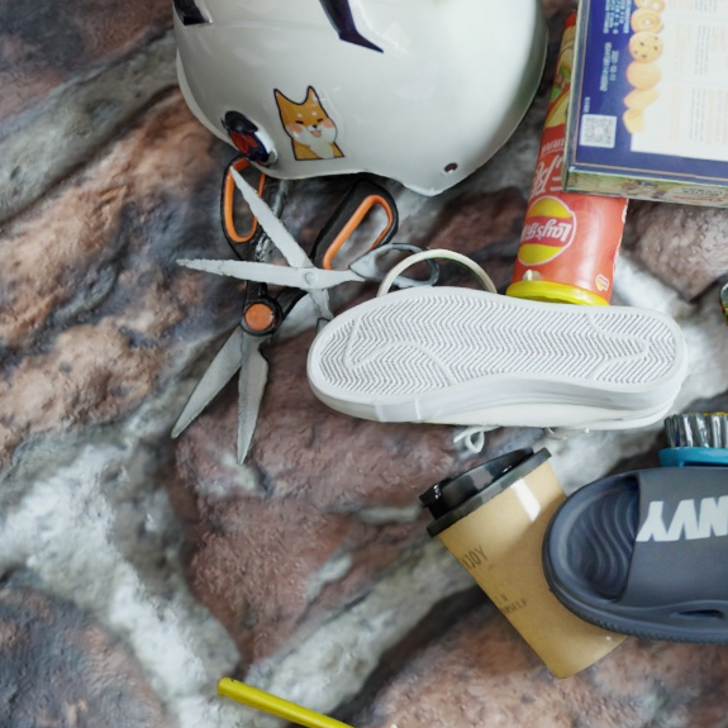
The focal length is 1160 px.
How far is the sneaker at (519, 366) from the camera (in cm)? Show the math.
Edges: (308, 352), (686, 364)
Real span across the view ≈ 24.8 cm
Span in pixels = √((686 - 308)² + (364 - 352)²) = 378 px
Distance = focal length · real span / span in pixels = 1160 · 24.8 / 378 = 76.1 cm
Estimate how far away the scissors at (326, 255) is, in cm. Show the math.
Edges: (195, 270), (374, 180)
Real span across the view ≈ 13.5 cm
Span in pixels = √((374 - 195)² + (270 - 180)²) = 200 px
Distance = focal length · real span / span in pixels = 1160 · 13.5 / 200 = 78.3 cm
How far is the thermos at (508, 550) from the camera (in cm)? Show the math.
Edges: (477, 467), (567, 678)
Real span across the view ≈ 14.5 cm
Span in pixels = √((567 - 477)² + (678 - 467)²) = 229 px
Distance = focal length · real span / span in pixels = 1160 · 14.5 / 229 = 73.4 cm
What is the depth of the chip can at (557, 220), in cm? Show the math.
Edges: (576, 14), (514, 297)
Real span across the view ≈ 19.9 cm
Span in pixels = √((576 - 514)² + (297 - 14)²) = 290 px
Distance = focal length · real span / span in pixels = 1160 · 19.9 / 290 = 79.6 cm
